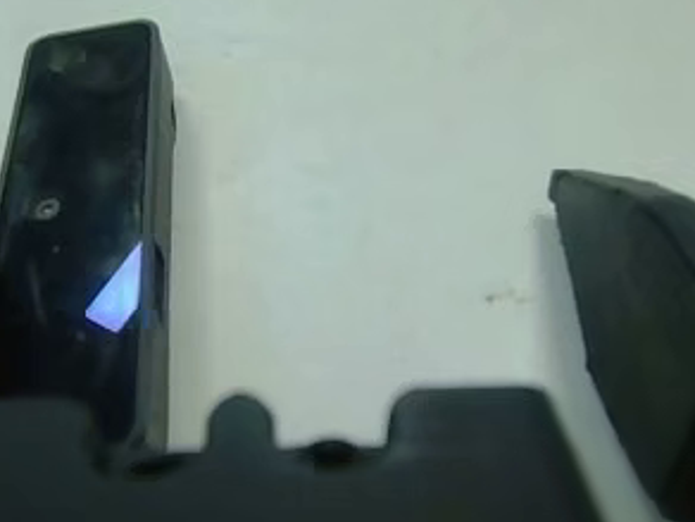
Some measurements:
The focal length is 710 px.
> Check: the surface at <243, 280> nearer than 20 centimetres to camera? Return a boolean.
True
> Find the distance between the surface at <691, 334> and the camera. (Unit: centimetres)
Looks like 8.3 centimetres.
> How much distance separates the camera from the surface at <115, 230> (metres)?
Estimated at 0.107 metres.
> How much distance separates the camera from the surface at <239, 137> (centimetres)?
It's 14.3 centimetres away.
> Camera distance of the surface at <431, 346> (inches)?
Roughly 4.5 inches from the viewpoint.
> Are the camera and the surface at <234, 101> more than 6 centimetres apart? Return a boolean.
True
